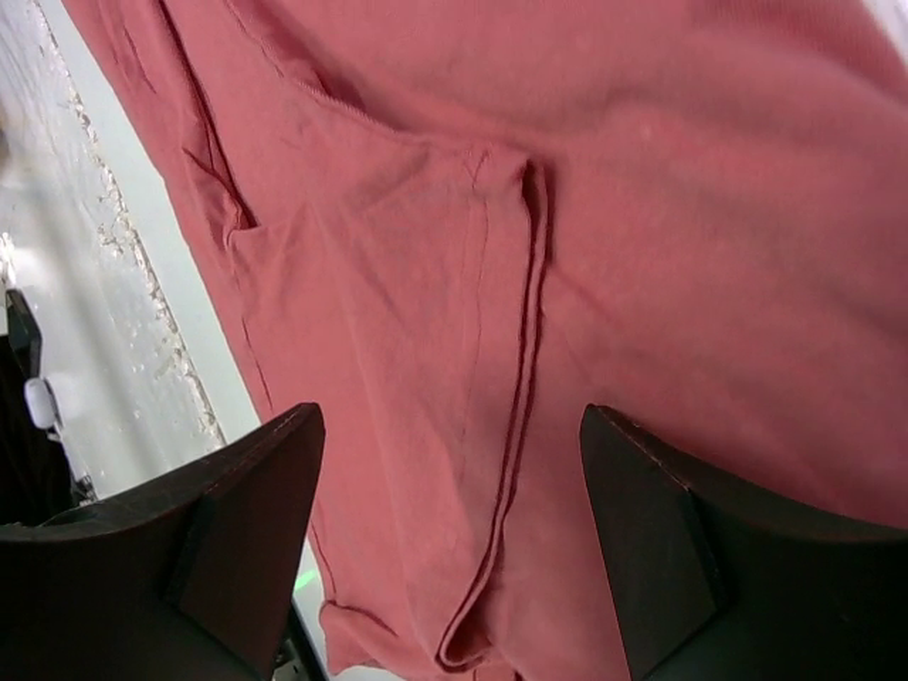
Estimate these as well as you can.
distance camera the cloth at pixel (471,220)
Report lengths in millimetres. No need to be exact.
155
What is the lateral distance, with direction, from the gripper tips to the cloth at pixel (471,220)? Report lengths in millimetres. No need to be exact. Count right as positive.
6
